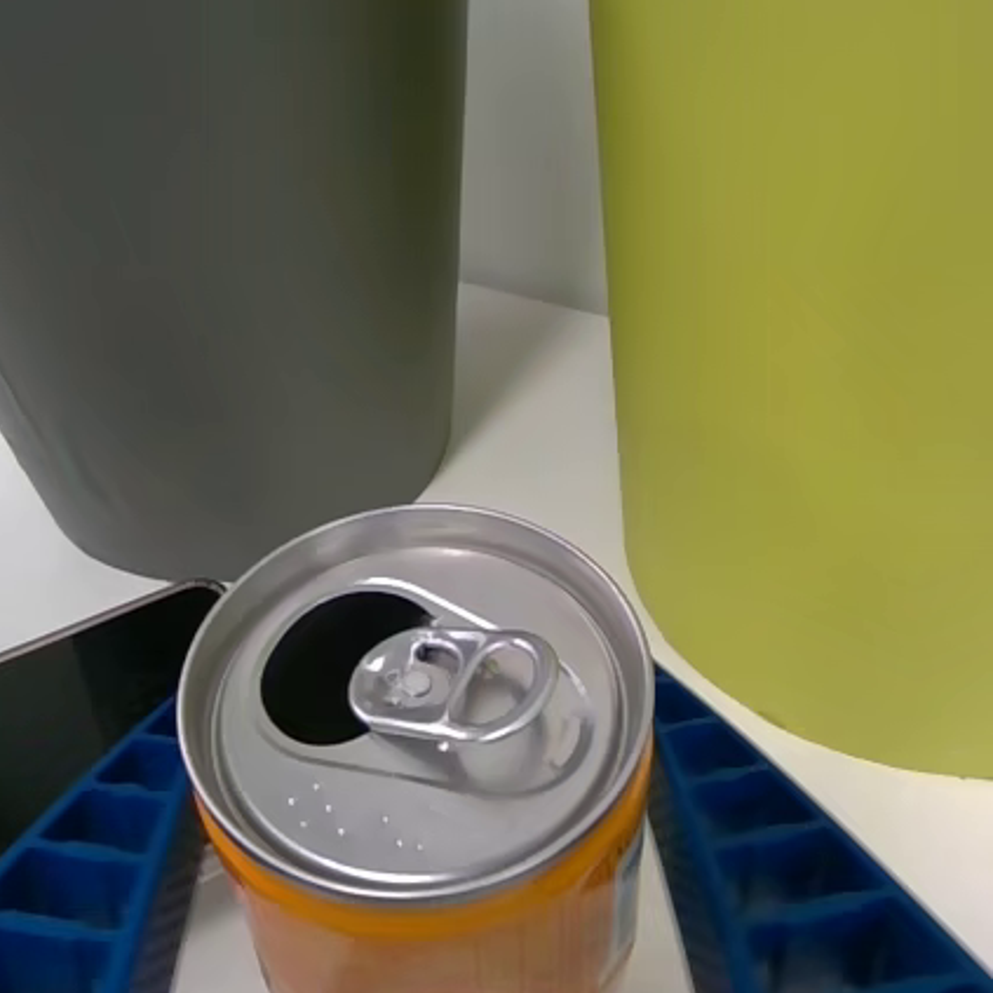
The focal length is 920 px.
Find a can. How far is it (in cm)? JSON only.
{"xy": [428, 794], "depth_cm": 9.2}
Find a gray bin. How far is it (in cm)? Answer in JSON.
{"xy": [170, 78], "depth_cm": 19.1}
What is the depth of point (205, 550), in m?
0.289
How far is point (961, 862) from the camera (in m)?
0.208
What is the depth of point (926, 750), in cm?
22.0
